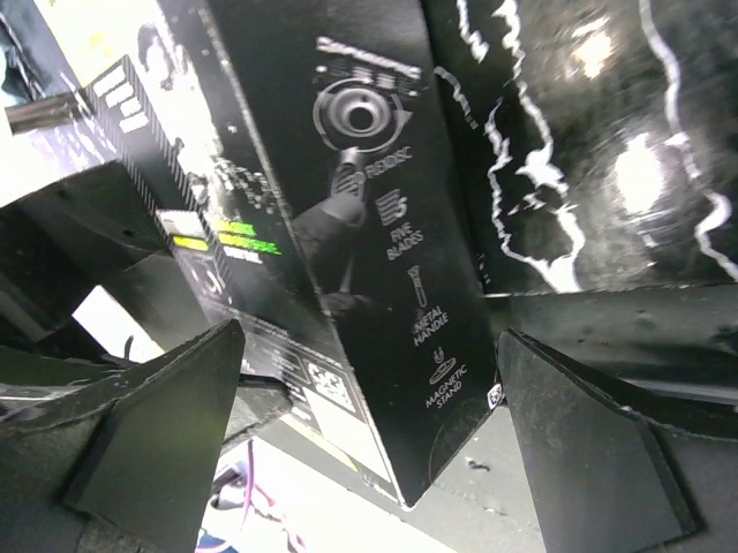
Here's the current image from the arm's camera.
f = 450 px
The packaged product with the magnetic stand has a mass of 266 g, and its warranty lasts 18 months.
How distant is the point at (322, 408) from the spot at (381, 265)? Answer in a sentence.
I get 0.054 metres.

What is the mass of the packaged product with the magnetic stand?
The packaged product has a mass of 266 g.

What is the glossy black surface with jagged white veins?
A marble-patterned surface

So how far away from us is the point at (593, 245) in this picture? Tell me briefly.
Looks like 0.108 metres.

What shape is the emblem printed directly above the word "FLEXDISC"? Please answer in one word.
Circle

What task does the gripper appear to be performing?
Handling a product box

